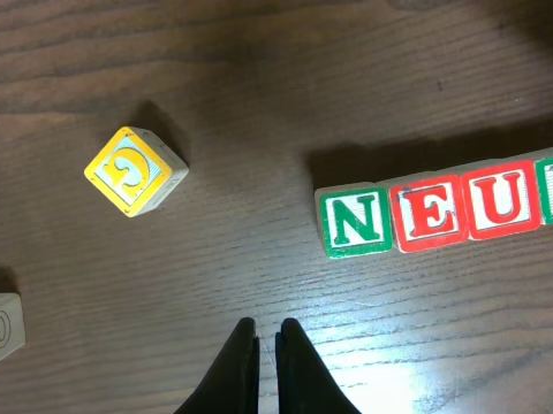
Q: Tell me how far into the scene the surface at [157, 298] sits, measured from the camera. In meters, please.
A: That's 0.201 meters.
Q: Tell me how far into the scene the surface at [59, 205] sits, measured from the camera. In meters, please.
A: That's 0.197 meters.
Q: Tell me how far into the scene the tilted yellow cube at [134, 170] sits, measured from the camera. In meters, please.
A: That's 0.163 meters.
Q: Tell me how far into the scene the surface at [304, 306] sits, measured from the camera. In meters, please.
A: That's 0.199 meters.
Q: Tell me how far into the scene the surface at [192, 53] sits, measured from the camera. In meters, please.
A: That's 0.185 meters.
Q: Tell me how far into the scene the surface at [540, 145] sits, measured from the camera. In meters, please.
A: That's 0.185 meters.
